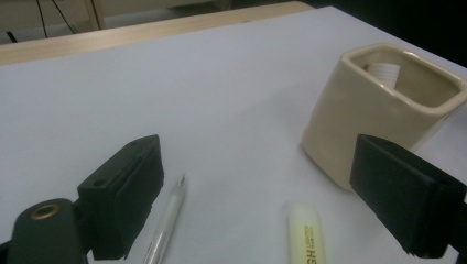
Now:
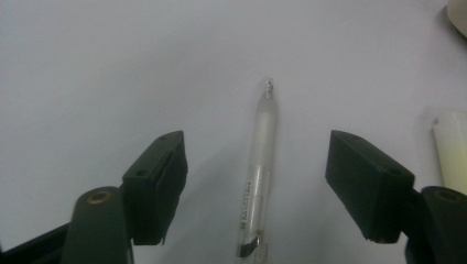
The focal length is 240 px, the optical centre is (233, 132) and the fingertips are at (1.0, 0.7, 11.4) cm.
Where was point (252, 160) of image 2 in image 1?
[158, 227]
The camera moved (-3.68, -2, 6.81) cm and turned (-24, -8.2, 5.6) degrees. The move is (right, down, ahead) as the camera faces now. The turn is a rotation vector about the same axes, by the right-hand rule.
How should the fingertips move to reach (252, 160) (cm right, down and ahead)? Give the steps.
Same point in image 1: (158, 227)
Lens distortion: small
With the camera's turn undone = (158, 227) rotated by (24, 8.2, -5.6) degrees = (203, 125)
Disparity in x = 203 - 252 = -49 px
Pixels from centre = 203 - 233 = -30 px
Depth = (focal length · move right - pixels from centre · move ahead) / disparity = (240 · (-3.68) - (-30) · 6.81) / (-49) = (-883.2 - (-204.3)) / (-49) = -678.9 / (-49) = 13.9 cm
Right of the camera = (x - centre x) · depth / focal length = (252 - 233) · 13.9 / 240 = 1.1 cm
Down from the camera = (y - centre y) · depth / focal length = (160 - 132) · 13.9 / 240 = 1.6 cm
Offset = (right, down, depth) - fingertips = (1.1, 1.6, 13.9) - (1.0, 0.7, 11.4) = (0.1, 0.9, 2.5) cm
Is that point where the fingertips would close? no
